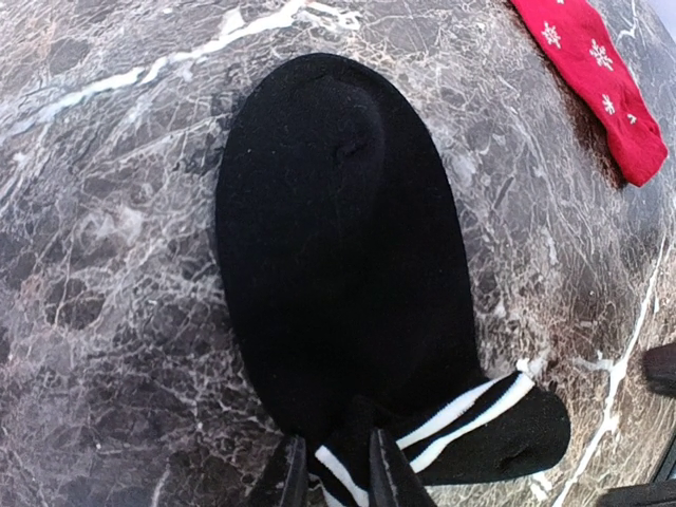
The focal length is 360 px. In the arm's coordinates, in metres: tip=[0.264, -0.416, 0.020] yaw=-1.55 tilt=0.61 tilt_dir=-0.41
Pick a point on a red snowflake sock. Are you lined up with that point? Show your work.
Red snowflake sock: pixel (568, 31)
Where the gripper would land if lowered straight down: (337, 447)
Error right in the picture ≈ 0.136 m
Error up in the picture ≈ 0.179 m
Picture right, in the arm's axes = (cos(yaw), sin(yaw)) = (cos(-1.55), sin(-1.55)) = (0.021, -1.000)
Picture up, in the arm's axes = (-sin(yaw), cos(yaw)) = (1.000, 0.021)
Move = error right · picture right + error up · picture up = 0.136 · (0.021, -1.000) + 0.179 · (1.000, 0.021) = (0.182, -0.132) m
New position = tip + move = (0.264, -0.416) + (0.182, -0.132) = (0.446, -0.548) m
Distance to move = √(0.182² + (-0.132)²) = 0.225 m
Lined up (within 0.02 m)? 0.225 ≥ 0.02, so no
